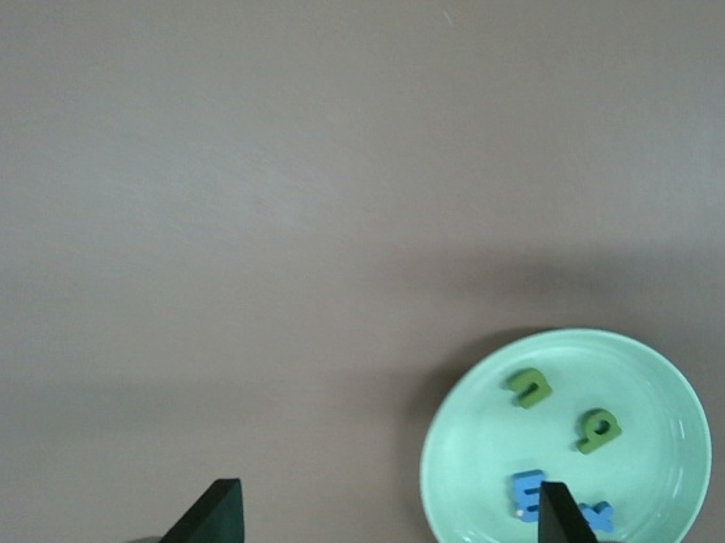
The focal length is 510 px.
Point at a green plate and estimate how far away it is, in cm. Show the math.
Location: (651, 473)
Edge pixels: (423, 503), (703, 413)
Size in the image = √((703 − 423)² + (503 − 413)²) = 294 px
True size ≈ 19.9 cm
Depth = focal length × true size ÷ size in the image = 510 × 19.9 ÷ 294 = 34.5 cm
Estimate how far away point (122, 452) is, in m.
0.35
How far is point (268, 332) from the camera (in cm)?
34.4
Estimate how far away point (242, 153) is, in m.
0.32
